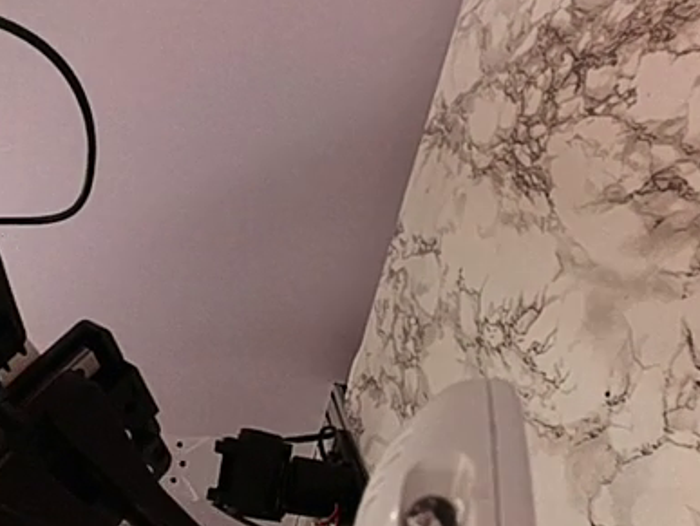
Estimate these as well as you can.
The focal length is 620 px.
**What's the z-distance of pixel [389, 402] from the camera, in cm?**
Approx. 58.7 cm.

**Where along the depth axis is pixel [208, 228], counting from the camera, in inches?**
Approx. 30.6 in.

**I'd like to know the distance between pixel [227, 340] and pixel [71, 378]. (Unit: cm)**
Approx. 61.8 cm.

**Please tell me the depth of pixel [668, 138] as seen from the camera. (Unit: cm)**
Approx. 26.9 cm.

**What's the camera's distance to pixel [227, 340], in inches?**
Approx. 31.7 in.

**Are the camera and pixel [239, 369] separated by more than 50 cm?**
Yes.

